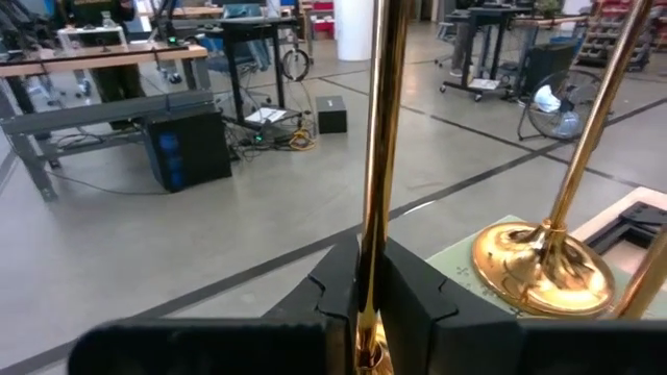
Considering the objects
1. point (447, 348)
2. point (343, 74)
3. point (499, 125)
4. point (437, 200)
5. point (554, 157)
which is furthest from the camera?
point (343, 74)

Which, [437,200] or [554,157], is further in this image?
[554,157]

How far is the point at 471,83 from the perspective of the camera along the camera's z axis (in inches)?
159.25

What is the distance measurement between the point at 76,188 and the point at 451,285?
9.574 feet

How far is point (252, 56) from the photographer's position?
3.44m

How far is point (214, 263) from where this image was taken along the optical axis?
5.464 ft

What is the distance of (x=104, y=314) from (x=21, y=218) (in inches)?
46.17

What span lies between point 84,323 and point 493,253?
1.71 meters

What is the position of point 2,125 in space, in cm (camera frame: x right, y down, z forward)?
(-191.9, -37.4, 192.4)

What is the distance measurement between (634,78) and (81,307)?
6392mm

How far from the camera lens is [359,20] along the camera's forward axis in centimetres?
526.3

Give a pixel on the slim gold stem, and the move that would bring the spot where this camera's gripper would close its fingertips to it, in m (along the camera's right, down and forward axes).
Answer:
(371, 234), offset (-0.001, -0.007, -0.019)

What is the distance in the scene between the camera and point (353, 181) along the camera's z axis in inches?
92.26

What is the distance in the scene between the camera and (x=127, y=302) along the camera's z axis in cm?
146.1

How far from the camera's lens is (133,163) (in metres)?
2.64

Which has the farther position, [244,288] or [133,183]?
[133,183]

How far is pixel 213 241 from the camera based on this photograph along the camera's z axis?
1.82 metres

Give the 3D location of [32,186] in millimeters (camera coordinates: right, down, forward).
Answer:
(-2132, -25, 2344)
